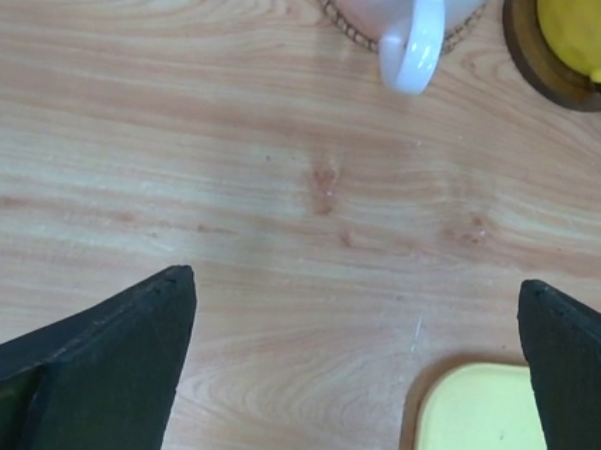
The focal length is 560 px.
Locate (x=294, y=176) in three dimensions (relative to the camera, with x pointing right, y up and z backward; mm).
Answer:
(-3, 26, -303)

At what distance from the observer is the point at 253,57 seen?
0.995ft

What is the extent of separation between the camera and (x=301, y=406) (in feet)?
0.970

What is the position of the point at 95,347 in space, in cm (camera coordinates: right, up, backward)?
(-3.5, -2.1, -9.8)

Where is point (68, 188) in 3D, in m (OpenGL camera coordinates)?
(-0.115, 0.019, -0.289)

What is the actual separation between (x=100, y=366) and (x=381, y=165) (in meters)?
0.231

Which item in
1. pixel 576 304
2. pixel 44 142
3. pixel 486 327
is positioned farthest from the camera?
pixel 486 327

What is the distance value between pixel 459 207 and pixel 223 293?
0.139 metres

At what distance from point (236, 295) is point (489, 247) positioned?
0.477ft

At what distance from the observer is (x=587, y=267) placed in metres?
0.319

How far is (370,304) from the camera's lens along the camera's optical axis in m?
0.303

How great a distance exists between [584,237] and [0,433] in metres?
0.324

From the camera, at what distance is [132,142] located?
0.294 meters

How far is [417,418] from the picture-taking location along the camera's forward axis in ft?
0.992

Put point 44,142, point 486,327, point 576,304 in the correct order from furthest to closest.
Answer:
1. point 486,327
2. point 44,142
3. point 576,304

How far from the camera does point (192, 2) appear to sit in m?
0.301

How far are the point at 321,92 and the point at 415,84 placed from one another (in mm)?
81

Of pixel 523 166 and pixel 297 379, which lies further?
pixel 523 166

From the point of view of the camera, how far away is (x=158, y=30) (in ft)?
0.979

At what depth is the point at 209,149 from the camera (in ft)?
0.978

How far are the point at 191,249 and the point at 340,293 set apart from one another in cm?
8.2

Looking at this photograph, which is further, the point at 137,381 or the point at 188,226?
the point at 188,226
